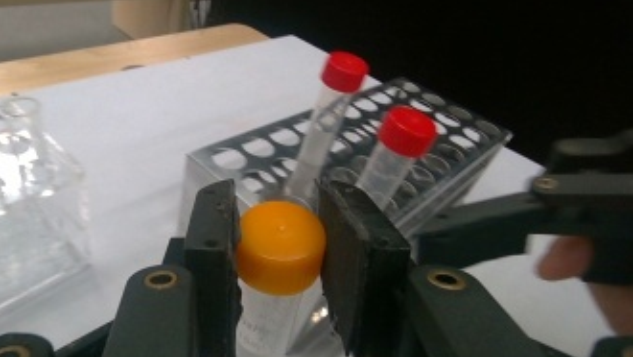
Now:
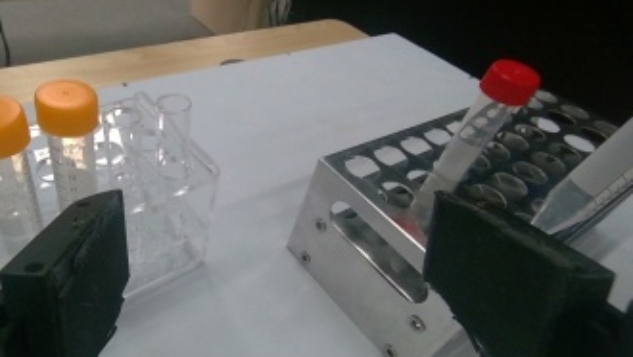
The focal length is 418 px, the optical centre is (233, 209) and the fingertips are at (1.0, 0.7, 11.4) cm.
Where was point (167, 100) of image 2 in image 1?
[19, 104]
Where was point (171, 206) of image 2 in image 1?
[47, 210]
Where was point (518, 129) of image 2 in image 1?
[381, 116]
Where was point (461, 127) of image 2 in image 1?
[317, 116]
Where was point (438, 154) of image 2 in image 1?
[301, 142]
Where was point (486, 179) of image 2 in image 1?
[346, 162]
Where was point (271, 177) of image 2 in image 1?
[163, 177]
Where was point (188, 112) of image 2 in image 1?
[39, 114]
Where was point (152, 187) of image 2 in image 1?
[19, 191]
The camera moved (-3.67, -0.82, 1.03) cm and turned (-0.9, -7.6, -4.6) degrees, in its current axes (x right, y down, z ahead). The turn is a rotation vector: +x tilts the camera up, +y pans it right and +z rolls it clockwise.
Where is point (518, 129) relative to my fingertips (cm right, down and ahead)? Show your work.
In image 1: (381, 116)
Lens distortion: small
With the camera's turn undone = (381, 116) rotated by (0.9, 7.6, 4.6) degrees = (455, 119)
Disparity in x = 455 - 518 = -63 px
Pixels from centre = 455 - 233 = 222 px
Depth = (focal length · move right - pixels from centre · move ahead) / disparity = (418 · (-3.67) - 222 · 1.03) / (-63) = (-1534.06 - 228.66) / (-63) = -1762.72 / (-63) = 28.0 cm
Right of the camera ≈ 19.3 cm
Down from the camera ≈ -5.4 cm
From the fingertips = (right, down, depth) - fingertips = (19.3, -5.4, 28.0) - (1.0, 0.7, 11.4) = (18.3, -6.1, 16.6) cm
Between the fingers? no
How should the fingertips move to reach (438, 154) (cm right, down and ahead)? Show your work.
In image 1: (301, 142)
Lens distortion: small
With the camera's turn undone = (301, 142) rotated by (0.9, 7.6, 4.6) degrees = (365, 141)
Disparity in x = 365 - 438 = -73 px
Pixels from centre = 365 - 233 = 132 px
Depth = (focal length · move right - pixels from centre · move ahead) / disparity = (418 · (-3.67) - 132 · 1.03) / (-73) = (-1534.06 - 135.96) / (-73) = -1670.02 / (-73) = 22.9 cm
Right of the camera = (x - centre x) · depth / focal length = (438 - 233) · 22.9 / 418 = 11.2 cm
Down from the camera = (y - centre y) · depth / focal length = (154 - 209) · 22.9 / 418 = -3.0 cm
From the fingertips = (right, down, depth) - fingertips = (11.2, -3.0, 22.9) - (1.0, 0.7, 11.4) = (10.2, -3.7, 11.5) cm
Between the fingers? no
